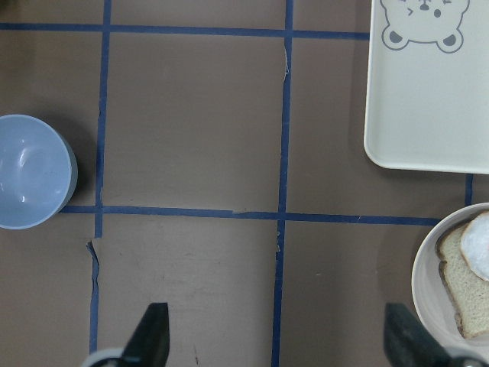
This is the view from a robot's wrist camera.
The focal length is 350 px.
**Question:** How far does the plate at (x=427, y=290) sit to either side of the jaws?
**Answer:** 8.7 inches right

**Question:** How much does the wrist need to advance for the fingertips to be even with the plate at (x=427, y=290)?
**Answer:** 11.2 inches

